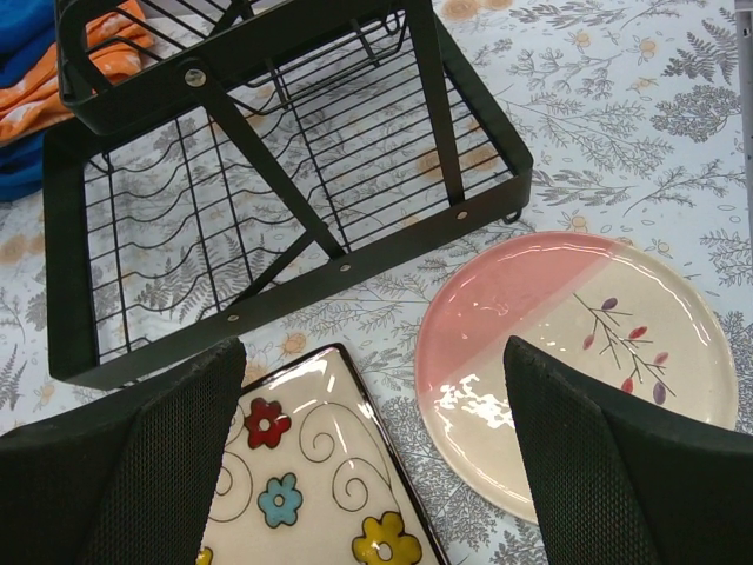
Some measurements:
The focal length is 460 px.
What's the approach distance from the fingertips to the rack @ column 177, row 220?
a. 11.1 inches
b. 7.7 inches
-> a
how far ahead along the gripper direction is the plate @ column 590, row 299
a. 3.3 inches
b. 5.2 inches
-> b
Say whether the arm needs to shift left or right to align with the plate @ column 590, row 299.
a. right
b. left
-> a
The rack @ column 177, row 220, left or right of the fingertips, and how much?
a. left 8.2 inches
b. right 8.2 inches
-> a
